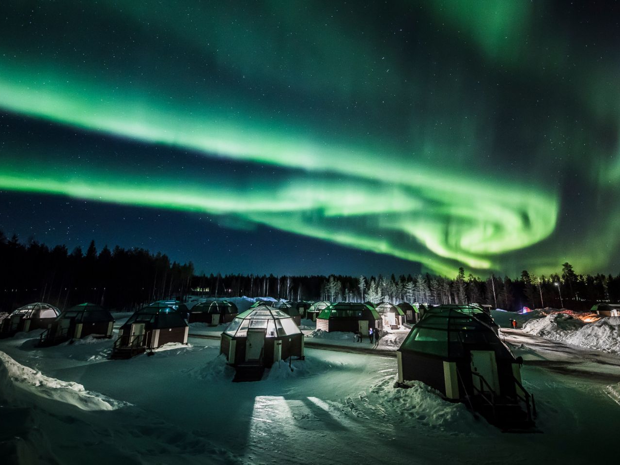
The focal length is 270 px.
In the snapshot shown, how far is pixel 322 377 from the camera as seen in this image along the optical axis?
55.2 feet

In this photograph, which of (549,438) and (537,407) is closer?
(549,438)

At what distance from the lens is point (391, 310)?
154 feet

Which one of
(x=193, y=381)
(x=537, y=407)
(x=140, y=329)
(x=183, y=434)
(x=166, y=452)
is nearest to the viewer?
(x=166, y=452)

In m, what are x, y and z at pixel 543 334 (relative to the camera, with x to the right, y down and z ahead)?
(32.92, 14.68, 37.07)

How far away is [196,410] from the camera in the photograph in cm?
1190

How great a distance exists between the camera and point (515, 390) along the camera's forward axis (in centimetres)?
1182

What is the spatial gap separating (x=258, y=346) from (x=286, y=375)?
3017 millimetres

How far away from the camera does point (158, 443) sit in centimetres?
823

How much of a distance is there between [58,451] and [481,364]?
14404mm

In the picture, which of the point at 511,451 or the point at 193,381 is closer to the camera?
the point at 511,451

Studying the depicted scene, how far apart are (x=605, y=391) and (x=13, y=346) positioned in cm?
4608

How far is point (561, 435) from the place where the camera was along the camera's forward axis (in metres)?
9.28

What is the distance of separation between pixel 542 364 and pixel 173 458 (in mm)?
25405

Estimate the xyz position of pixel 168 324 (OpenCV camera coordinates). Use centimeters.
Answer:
(-1373, 911, 2683)

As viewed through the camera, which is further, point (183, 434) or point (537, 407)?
point (537, 407)

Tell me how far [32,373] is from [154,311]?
18.1 meters

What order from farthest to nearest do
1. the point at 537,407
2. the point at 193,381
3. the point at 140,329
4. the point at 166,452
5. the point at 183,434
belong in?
the point at 140,329
the point at 193,381
the point at 537,407
the point at 183,434
the point at 166,452

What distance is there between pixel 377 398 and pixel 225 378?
9.24 metres

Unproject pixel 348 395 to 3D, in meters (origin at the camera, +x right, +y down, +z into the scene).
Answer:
(1.94, 8.24, 13.50)

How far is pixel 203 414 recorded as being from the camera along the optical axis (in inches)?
448

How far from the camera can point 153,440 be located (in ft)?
27.5

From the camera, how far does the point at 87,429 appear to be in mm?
6770
